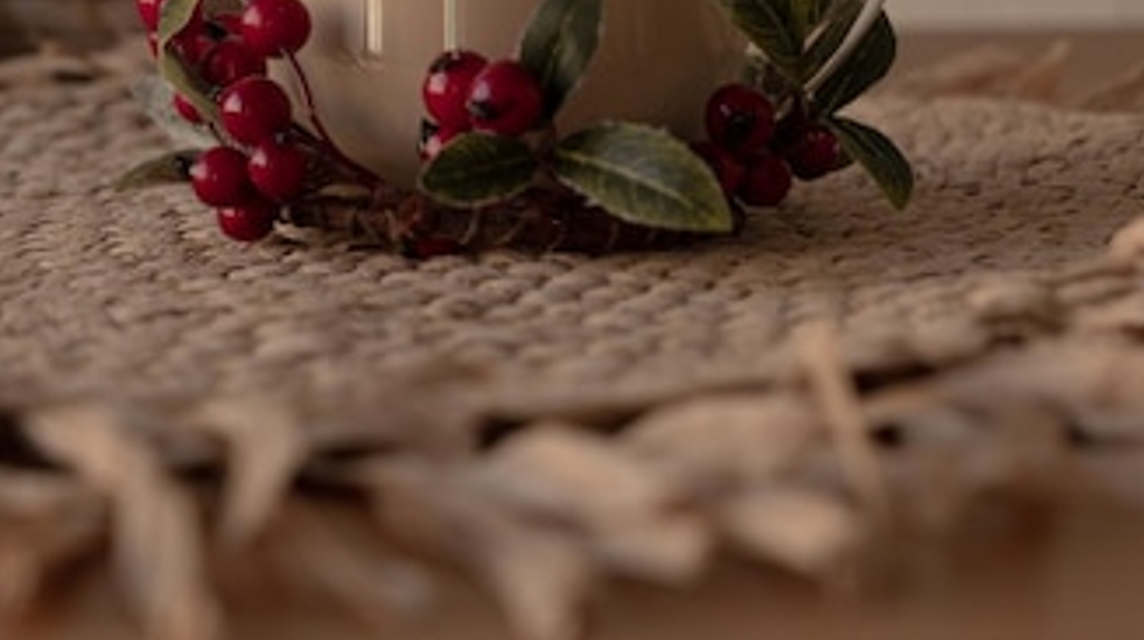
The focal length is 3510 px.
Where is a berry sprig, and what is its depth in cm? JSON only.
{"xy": [516, 120], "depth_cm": 57.7}
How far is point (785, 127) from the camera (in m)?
0.613
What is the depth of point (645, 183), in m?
0.567
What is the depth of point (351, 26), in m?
0.609
